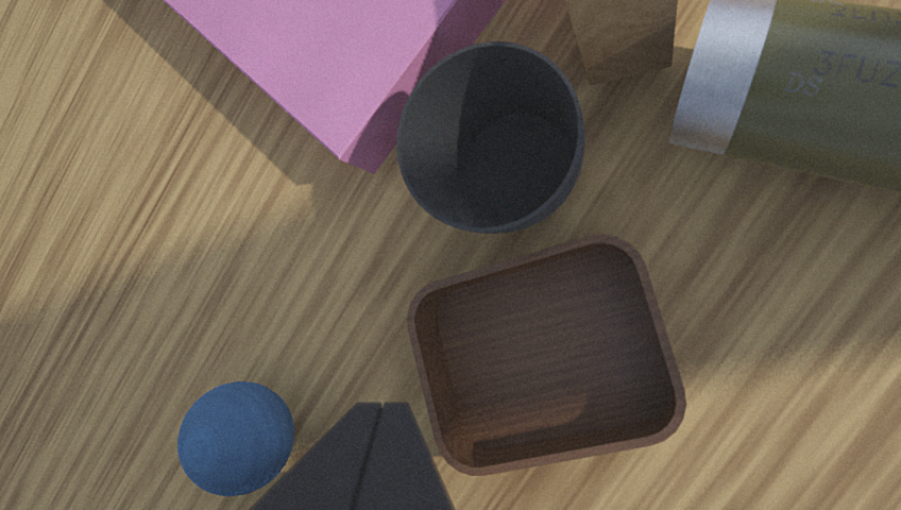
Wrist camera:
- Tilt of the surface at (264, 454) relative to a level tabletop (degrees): 65
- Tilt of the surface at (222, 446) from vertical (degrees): 65
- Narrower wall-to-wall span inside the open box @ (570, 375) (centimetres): 5.6
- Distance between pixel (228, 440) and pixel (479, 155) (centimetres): 12.9
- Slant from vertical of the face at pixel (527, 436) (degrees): 90
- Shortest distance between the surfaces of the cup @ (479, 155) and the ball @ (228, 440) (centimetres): 9.3
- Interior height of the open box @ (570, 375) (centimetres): 2.1
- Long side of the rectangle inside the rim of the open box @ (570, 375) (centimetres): 7.1
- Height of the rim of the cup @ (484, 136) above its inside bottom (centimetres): 4.1
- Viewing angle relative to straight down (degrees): 19
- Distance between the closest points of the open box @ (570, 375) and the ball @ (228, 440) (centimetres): 5.7
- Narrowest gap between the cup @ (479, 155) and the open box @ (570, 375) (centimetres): 0.8
